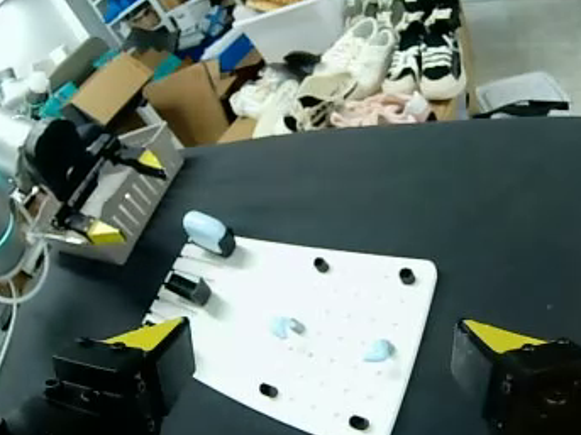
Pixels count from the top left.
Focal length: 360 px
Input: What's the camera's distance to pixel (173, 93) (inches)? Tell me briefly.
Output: The camera is separated from pixel (173, 93) by 65 inches.
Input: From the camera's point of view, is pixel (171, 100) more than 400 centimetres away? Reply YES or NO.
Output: NO
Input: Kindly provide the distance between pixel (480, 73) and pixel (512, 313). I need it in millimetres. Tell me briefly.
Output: The distance separating pixel (480, 73) and pixel (512, 313) is roughly 1748 millimetres.
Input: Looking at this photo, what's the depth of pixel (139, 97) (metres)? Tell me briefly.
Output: Relative to the camera, pixel (139, 97) sits at a depth of 1.47 metres.
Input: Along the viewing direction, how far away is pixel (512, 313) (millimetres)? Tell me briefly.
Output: Pixel (512, 313) lies at roughly 219 millimetres from the camera.
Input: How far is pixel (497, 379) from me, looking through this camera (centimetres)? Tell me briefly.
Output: The estimated depth of pixel (497, 379) from the camera is 7 centimetres.
